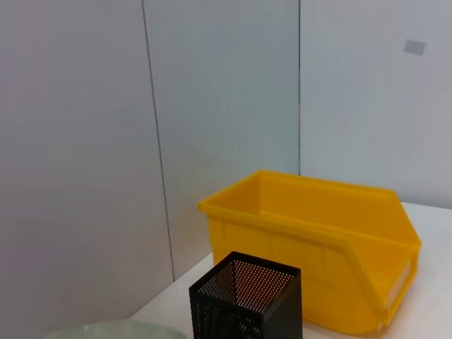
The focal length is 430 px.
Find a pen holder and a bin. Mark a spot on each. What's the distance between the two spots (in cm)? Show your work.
Pen holder: at (248, 296), depth: about 41.5 cm
Bin: at (318, 240), depth: about 41.8 cm
Gap across the image: about 8.7 cm
Depth gap = 41.8 - 41.5 = 0.3 cm
Total distance = sqrt(gap across the image^2 + depth gap^2) = sqrt(8.7^2 + 0.3^2) = 8.7 cm
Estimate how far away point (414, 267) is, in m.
0.493
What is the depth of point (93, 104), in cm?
43.0
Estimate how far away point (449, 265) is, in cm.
56.8
